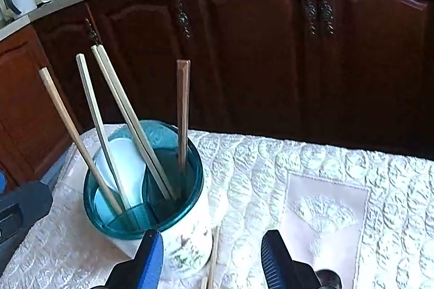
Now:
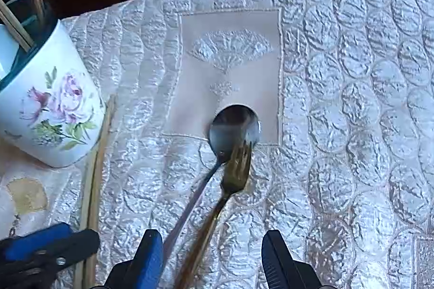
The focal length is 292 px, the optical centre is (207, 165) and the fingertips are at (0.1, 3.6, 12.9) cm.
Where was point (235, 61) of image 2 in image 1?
[327, 226]
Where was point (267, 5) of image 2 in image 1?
[360, 184]
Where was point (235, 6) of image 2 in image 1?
[336, 178]
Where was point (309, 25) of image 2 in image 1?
[387, 207]
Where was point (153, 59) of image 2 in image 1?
[259, 205]
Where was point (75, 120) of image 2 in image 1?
[197, 254]
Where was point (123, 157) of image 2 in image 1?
out of view
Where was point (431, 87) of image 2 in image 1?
out of view
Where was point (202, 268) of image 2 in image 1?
out of view
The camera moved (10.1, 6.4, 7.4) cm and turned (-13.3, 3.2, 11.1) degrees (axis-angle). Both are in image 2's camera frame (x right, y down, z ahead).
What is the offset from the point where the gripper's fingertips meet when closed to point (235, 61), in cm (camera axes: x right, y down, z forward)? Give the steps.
Same point in image 1: (327, 226)
Lens distortion: too large to triangulate
Depth ≈ 25.0 cm
Right of the camera ≈ 2.6 cm
Down from the camera ≈ -9.4 cm
From the fingertips = (right, down, depth) − fingertips = (2.6, -9.4, 25.0) − (0.1, 3.6, 12.9) = (2.5, -13.0, 12.1) cm
Would closing now pinch that exact spot? no
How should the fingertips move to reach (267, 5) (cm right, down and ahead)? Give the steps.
Same point in image 1: (360, 184)
Lens distortion: too large to triangulate
Depth ≈ 23.6 cm
Right of the camera ≈ 5.6 cm
Down from the camera ≈ -14.8 cm
From the fingertips = (right, down, depth) − fingertips = (5.6, -14.8, 23.6) − (0.1, 3.6, 12.9) = (5.5, -18.4, 10.7) cm
Would closing now pinch that exact spot? no
